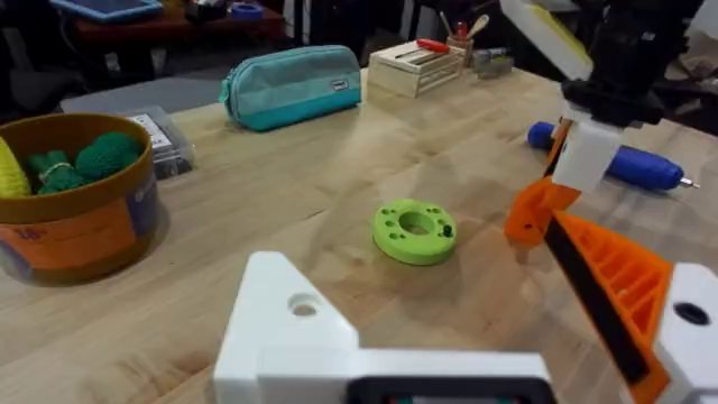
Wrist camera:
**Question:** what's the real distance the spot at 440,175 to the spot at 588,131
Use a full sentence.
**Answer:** The segment joining the spot at 440,175 and the spot at 588,131 has a length of 23.0 cm.

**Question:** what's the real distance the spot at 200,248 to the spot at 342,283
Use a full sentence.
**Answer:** The segment joining the spot at 200,248 and the spot at 342,283 has a length of 14.3 cm.

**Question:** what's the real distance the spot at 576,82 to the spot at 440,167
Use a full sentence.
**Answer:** The segment joining the spot at 576,82 and the spot at 440,167 has a length of 24.4 cm.

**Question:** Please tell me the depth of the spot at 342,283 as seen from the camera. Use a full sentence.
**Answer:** Measured from the camera, the spot at 342,283 is 37.9 cm away.

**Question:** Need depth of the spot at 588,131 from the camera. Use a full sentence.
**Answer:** From the lens, the spot at 588,131 is about 33.5 cm away.

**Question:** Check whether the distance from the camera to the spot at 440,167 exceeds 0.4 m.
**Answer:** yep

